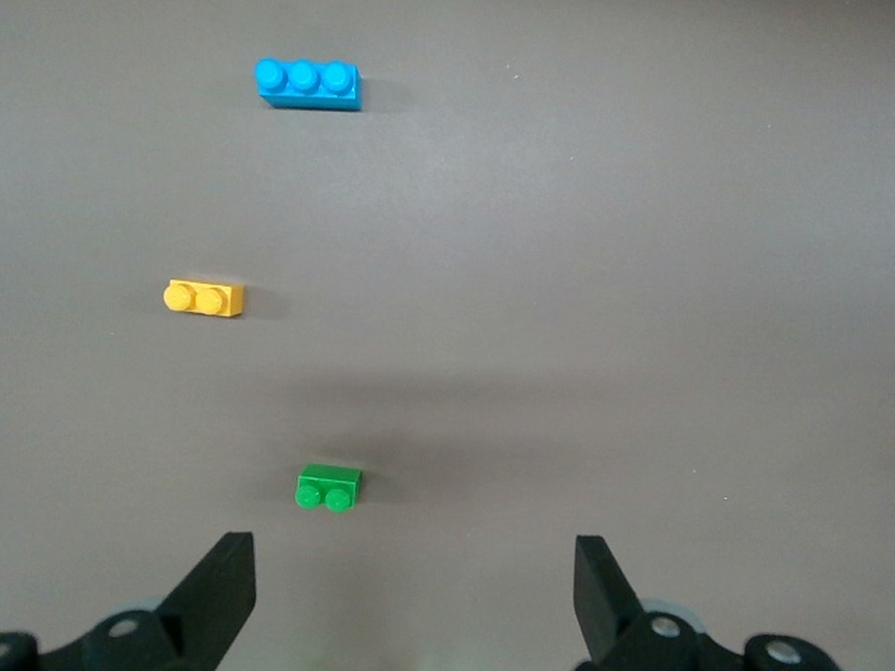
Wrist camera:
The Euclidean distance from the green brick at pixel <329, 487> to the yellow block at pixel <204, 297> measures 23.8 cm.
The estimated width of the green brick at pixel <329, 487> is 6.6 cm.
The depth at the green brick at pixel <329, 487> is 58.8 cm.
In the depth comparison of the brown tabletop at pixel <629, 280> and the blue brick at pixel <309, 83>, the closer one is the blue brick.
